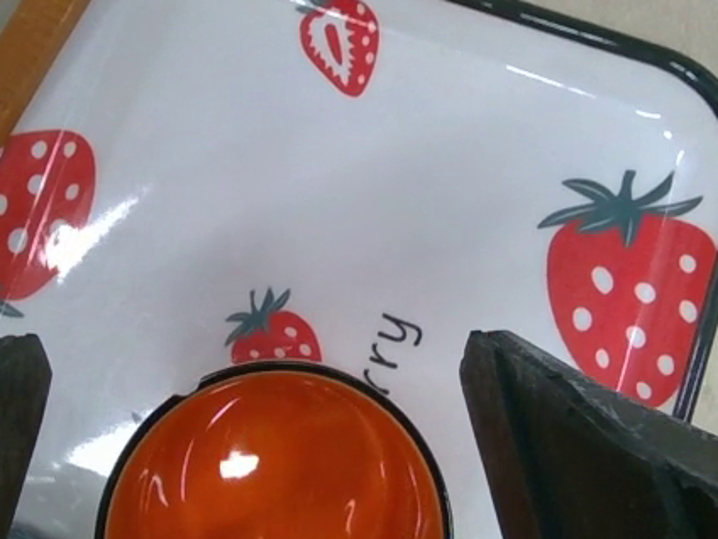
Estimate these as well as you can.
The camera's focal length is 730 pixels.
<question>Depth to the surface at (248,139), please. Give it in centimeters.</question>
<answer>27.2 cm</answer>
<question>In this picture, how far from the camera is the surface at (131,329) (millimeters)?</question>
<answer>264 mm</answer>
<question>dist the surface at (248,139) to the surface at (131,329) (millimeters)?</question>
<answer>83 mm</answer>
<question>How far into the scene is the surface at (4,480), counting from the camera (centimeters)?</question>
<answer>12.5 cm</answer>
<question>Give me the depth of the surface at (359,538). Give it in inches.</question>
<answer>10.2 in</answer>
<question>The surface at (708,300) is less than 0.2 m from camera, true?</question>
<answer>no</answer>
